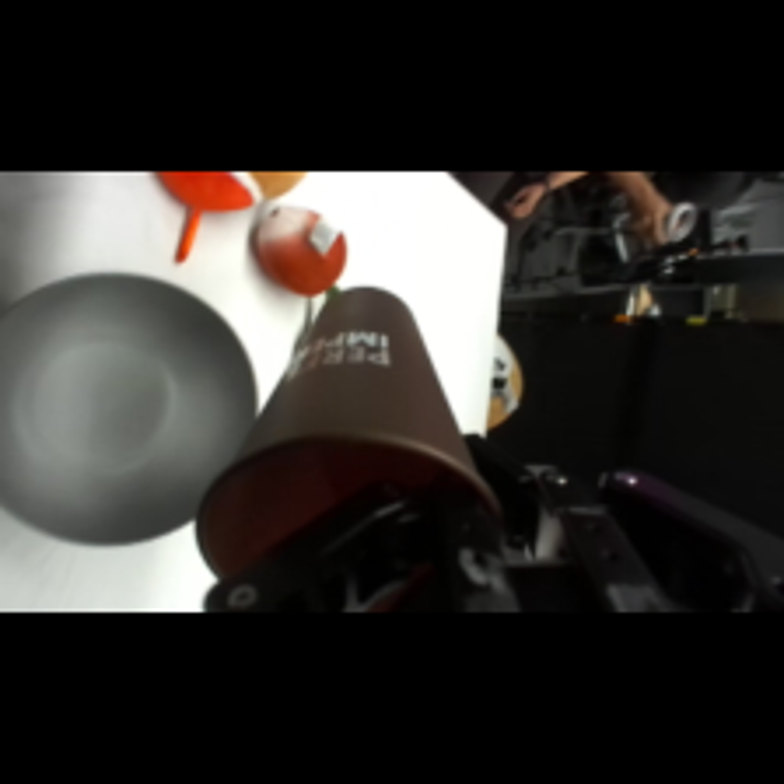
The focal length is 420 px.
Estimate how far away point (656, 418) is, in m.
1.072
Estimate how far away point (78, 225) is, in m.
0.296
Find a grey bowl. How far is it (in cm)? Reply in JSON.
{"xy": [124, 397], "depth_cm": 31.8}
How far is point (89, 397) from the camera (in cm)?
30.1
